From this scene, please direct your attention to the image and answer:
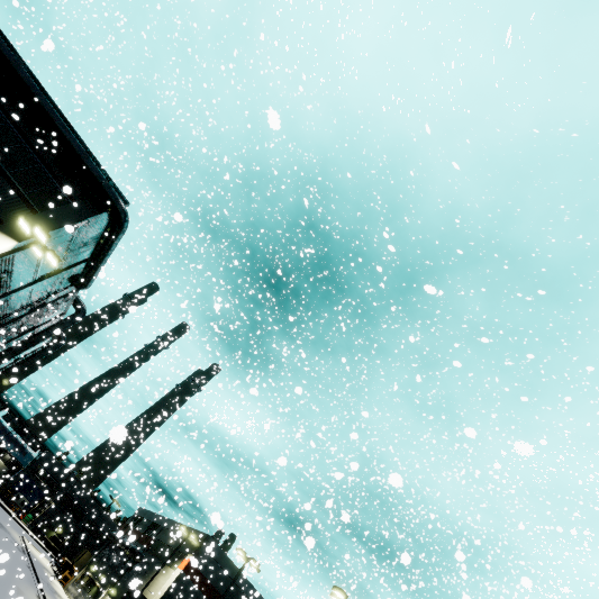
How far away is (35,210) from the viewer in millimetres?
18364

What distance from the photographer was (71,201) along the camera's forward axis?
19.5 metres

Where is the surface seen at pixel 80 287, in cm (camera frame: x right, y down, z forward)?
(-1606, -89, 2778)

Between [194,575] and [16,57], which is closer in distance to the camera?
[16,57]

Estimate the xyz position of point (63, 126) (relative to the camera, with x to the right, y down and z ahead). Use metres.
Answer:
(-11.76, -8.68, 19.02)

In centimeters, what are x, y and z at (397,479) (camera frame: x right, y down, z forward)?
(112, 203, 397)

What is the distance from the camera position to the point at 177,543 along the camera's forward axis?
38.9 meters

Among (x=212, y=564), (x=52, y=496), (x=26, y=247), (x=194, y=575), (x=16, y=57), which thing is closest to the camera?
(x=26, y=247)

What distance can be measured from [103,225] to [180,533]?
19805 millimetres

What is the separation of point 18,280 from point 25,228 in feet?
23.3

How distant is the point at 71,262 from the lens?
2533cm

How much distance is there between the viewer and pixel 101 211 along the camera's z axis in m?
20.0

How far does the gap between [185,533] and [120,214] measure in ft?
104

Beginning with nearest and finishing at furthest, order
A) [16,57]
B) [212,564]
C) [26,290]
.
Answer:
[16,57] → [26,290] → [212,564]

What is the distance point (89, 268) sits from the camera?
24.9 m

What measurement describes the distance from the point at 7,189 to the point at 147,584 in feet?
110

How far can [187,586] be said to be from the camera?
3395 cm

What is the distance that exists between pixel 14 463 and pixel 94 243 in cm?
8478

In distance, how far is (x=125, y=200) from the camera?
20976 millimetres

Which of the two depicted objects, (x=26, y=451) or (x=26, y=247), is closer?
(x=26, y=247)

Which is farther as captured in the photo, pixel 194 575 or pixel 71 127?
pixel 194 575

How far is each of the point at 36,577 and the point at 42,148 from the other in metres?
40.6

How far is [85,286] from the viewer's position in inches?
1083
